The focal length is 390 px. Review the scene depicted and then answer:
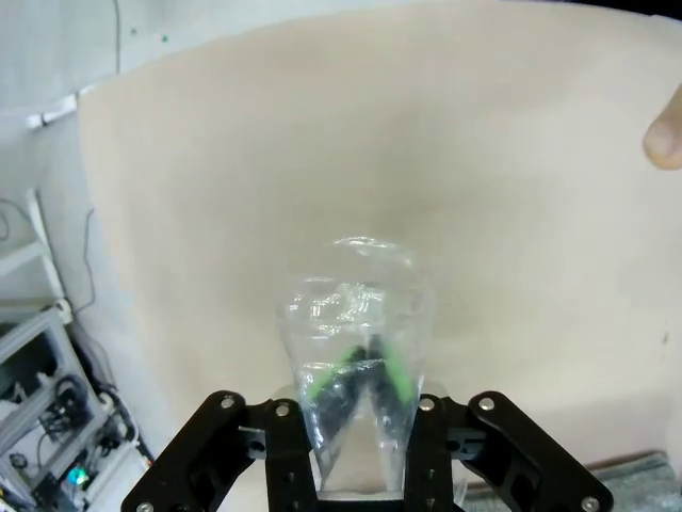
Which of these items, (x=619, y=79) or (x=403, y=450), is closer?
(x=403, y=450)

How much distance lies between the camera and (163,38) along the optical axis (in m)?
0.975

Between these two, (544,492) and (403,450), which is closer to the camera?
(544,492)

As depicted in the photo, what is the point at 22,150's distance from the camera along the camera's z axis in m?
1.183

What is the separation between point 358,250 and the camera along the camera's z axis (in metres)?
0.170

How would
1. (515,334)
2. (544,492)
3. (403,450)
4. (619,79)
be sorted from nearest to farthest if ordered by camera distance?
1. (544,492)
2. (403,450)
3. (619,79)
4. (515,334)

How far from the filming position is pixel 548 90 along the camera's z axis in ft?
0.435

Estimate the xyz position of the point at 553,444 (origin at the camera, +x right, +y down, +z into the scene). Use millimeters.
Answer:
(57, 50, 88)

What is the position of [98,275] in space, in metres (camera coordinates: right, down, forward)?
(-0.989, 0.055, 1.327)

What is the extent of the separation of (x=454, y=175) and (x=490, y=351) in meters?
0.089

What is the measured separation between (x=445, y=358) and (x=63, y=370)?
1753 mm

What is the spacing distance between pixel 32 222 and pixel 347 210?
1.756 metres

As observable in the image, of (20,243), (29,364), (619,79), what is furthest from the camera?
(20,243)

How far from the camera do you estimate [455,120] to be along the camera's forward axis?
144mm

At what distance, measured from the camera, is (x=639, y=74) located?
4.73 inches

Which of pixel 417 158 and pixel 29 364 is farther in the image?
pixel 29 364

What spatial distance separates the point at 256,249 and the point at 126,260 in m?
0.083

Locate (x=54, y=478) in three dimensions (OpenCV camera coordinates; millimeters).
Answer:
(-1239, 920, 1110)

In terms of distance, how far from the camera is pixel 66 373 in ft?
4.324

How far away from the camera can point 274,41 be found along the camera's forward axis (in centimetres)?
14.2

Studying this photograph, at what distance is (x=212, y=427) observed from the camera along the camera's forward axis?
0.100 meters

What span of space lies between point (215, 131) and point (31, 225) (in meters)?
1.737

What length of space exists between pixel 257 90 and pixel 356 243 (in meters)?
0.080
